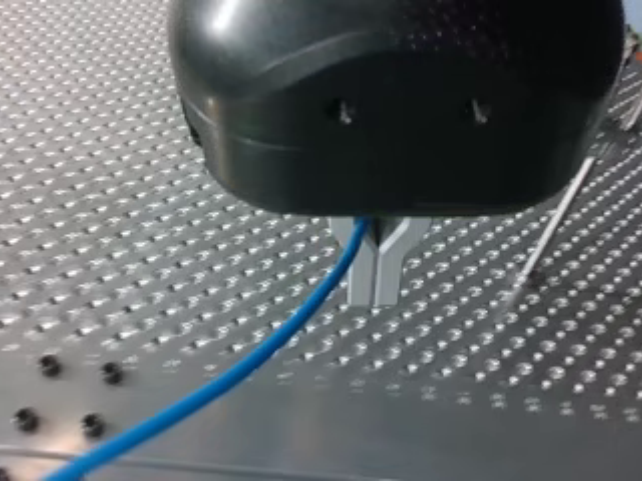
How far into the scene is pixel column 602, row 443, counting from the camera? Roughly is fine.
approx. 33 centimeters
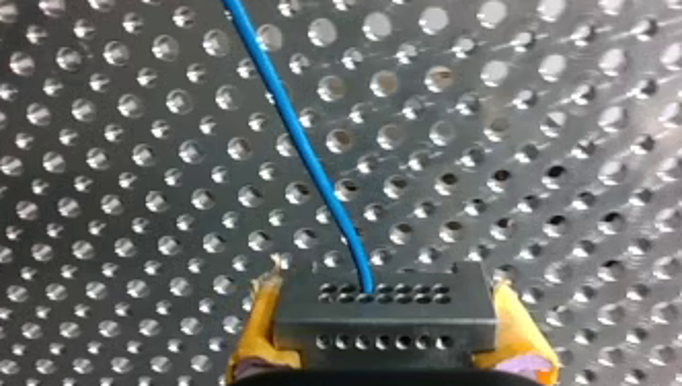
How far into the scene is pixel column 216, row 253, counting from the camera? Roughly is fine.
approx. 27 centimeters
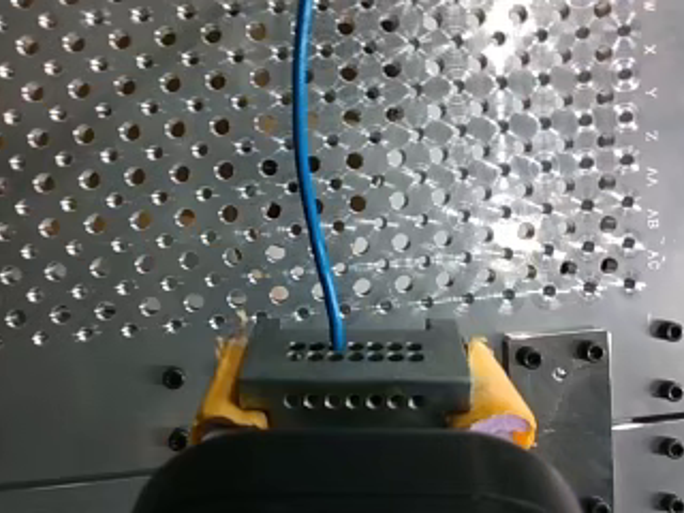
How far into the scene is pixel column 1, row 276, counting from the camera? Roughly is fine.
approx. 29 centimeters
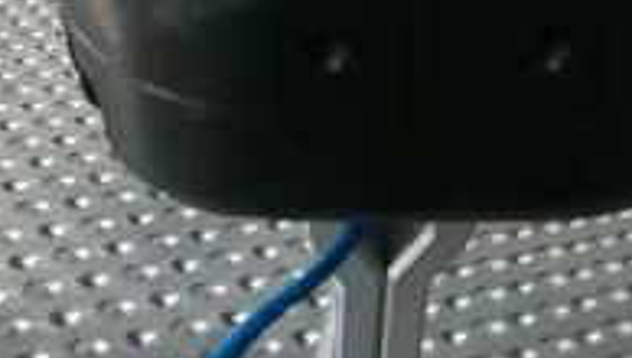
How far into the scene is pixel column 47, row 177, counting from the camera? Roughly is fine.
approx. 32 centimeters
